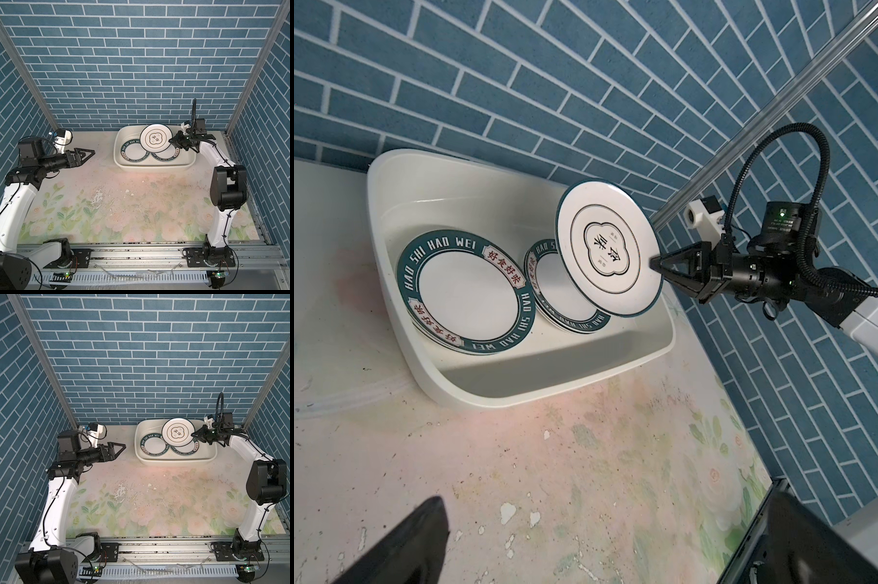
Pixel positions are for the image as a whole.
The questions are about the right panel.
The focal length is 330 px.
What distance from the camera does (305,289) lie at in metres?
0.363

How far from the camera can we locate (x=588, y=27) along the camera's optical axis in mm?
457

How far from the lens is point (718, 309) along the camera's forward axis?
2.828 ft

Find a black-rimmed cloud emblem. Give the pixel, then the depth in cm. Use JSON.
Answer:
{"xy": [609, 255], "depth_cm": 42.8}

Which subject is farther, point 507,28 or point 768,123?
point 768,123

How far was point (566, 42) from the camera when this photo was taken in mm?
462

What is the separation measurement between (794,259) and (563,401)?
1.225 feet

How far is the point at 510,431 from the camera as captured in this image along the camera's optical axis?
410 millimetres

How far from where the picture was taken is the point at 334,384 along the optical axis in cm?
33.5

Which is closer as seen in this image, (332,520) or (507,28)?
(332,520)

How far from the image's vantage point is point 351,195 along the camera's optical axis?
44.9 cm

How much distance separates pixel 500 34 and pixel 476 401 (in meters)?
0.404

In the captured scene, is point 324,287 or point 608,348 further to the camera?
point 608,348

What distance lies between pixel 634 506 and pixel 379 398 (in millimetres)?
359

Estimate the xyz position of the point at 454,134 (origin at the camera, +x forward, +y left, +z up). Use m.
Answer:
(0.510, 0.190, 0.213)

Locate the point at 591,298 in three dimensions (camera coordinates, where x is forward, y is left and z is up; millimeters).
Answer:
(367, -7, -9)

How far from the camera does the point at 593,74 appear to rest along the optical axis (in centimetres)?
51.5

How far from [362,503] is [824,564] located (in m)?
0.364

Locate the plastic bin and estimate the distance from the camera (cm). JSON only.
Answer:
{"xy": [556, 374], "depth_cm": 49.2}
